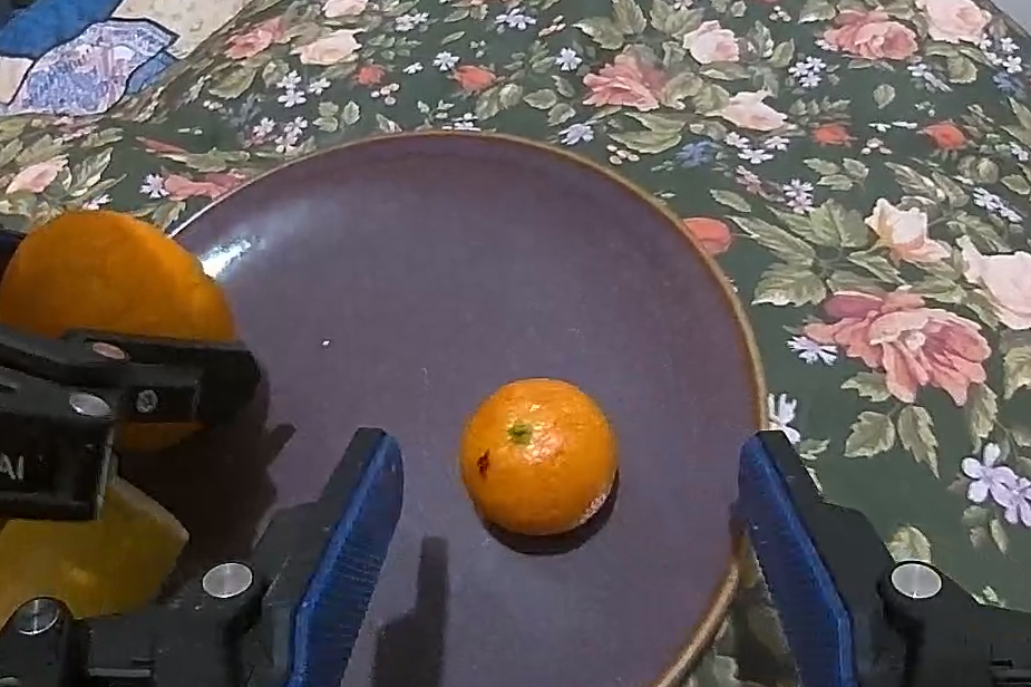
Would the small mandarin be too wide for fingers opened to 1 centimetre? Return JSON. Answer: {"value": true}
Within the camera frame, is the matt woven floral cloth at (900, 164) situated up or down from the small mandarin? Return JSON. Answer: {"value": "up"}
With the matt woven floral cloth at (900, 164) as the goal, is the required motion of the plate at (476, 253) to the left or to the right in the image? Return JSON. Answer: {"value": "right"}
For the small mandarin to reach the plate at (476, 253), which depth direction relative to the camera is needed: farther or closer? Return JSON. Answer: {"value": "farther"}
